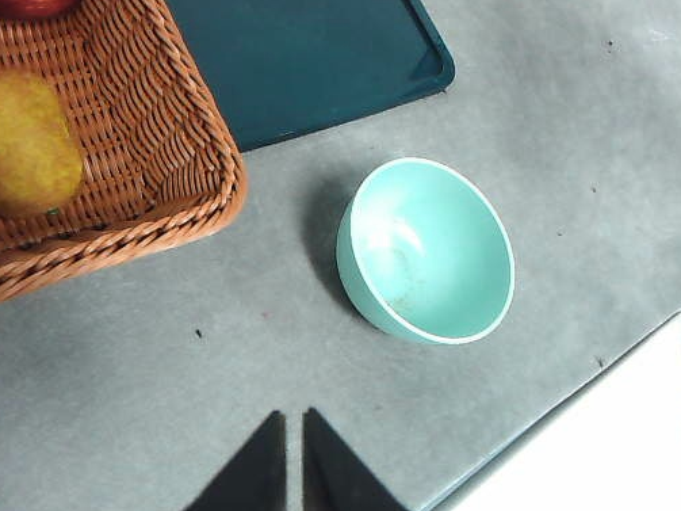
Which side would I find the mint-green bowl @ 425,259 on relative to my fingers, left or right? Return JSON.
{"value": "right"}
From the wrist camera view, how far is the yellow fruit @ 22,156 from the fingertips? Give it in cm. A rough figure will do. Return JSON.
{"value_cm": 22}
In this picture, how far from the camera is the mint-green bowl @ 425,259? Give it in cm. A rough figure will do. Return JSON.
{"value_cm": 44}
